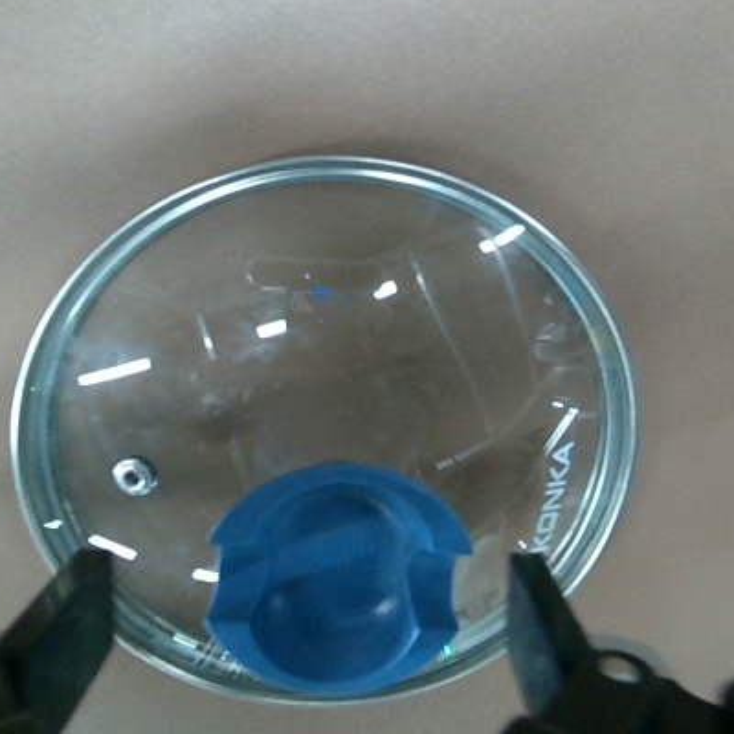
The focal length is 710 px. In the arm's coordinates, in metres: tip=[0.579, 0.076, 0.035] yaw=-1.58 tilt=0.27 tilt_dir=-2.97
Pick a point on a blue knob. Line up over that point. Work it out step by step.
Blue knob: pixel (338, 551)
Where the gripper would land: (313, 570)
Gap right in the picture ≈ 0.006 m
Gap up in the picture ≈ 0.013 m
Picture right, in the arm's axes = (cos(yaw), sin(yaw)) = (cos(-1.58), sin(-1.58)) = (-0.009, -1.000)
Picture up, in the arm's axes = (-sin(yaw), cos(yaw)) = (1.000, -0.009)
Move = gap right × picture right + gap up × picture up = 0.006 × (-0.009, -1.000) + 0.013 × (1.000, -0.009) = (0.013, -0.006) m
Goal = tip + move = (0.579, 0.076) + (0.013, -0.006) = (0.592, 0.070) m
Length of the move = √(0.013² + (-0.006)²) = 0.014 m
Lined up already (within 0.02 m)? 0.014 < 0.02, so yes
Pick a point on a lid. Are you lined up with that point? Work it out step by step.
Lid: pixel (298, 312)
Where the gripper would land: (313, 570)
Gap right in the picture ≈ -0.002 m
Gap up in the picture ≈ 0.047 m
Picture right, in the arm's axes = (cos(yaw), sin(yaw)) = (cos(-1.58), sin(-1.58)) = (-0.009, -1.000)
Picture up, in the arm's axes = (-sin(yaw), cos(yaw)) = (1.000, -0.009)
Move = gap right × picture right + gap up × picture up = -0.002 × (-0.009, -1.000) + 0.047 × (1.000, -0.009) = (0.047, 0.002) m
Goal = tip + move = (0.579, 0.076) + (0.047, 0.002) = (0.626, 0.078) m
Length of the move = √(0.047² + 0.002²) = 0.047 m
Lined up (within 0.02 m)? 0.047 ≥ 0.02, so no
